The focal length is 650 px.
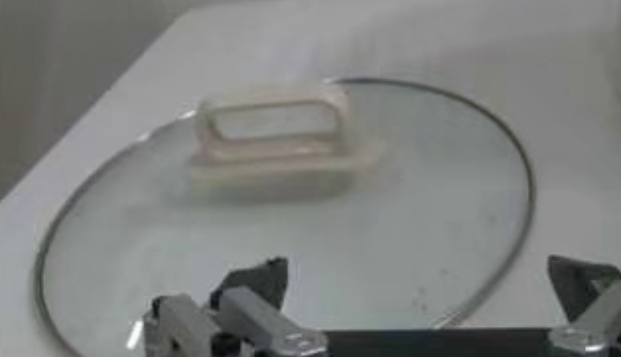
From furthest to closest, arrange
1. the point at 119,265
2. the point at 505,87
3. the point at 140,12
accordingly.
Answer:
the point at 140,12 > the point at 505,87 > the point at 119,265

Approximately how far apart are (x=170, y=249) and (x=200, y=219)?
0.026m

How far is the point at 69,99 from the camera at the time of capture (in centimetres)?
85.2

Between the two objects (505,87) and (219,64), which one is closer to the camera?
(505,87)

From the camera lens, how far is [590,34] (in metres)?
0.505

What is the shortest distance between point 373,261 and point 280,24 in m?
0.368

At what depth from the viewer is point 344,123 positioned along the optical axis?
353mm

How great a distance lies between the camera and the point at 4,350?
1.094ft

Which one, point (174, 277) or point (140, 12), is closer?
point (174, 277)

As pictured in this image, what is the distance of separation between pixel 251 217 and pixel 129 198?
90 mm

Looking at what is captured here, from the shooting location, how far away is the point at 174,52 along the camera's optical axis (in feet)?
2.067

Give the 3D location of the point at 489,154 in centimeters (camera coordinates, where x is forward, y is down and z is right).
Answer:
(38.7, -1.4, 11.0)

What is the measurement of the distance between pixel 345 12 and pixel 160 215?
0.331 m

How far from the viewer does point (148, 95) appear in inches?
21.84

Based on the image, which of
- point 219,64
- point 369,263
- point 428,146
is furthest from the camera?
point 219,64

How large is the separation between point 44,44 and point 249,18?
295 millimetres

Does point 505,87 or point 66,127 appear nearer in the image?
point 505,87

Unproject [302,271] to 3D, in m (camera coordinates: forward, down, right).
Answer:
(0.337, 0.046, -0.003)

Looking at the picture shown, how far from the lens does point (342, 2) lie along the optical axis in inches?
26.28

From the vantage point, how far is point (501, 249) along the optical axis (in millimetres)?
322

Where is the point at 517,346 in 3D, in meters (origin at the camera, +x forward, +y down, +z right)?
(0.165, 0.043, 0.053)

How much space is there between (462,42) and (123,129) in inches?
11.14

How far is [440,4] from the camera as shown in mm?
618
